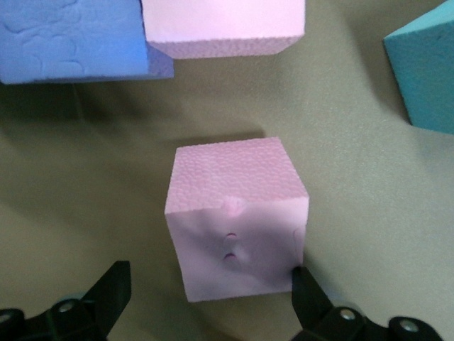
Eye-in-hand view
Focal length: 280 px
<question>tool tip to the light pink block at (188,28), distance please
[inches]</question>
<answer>Looks like 5.2 inches.</answer>
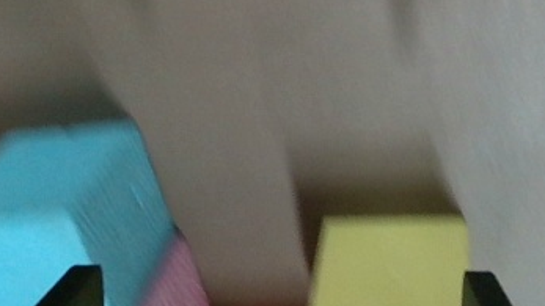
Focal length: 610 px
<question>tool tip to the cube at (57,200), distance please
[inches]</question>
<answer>Looks like 3.9 inches.</answer>
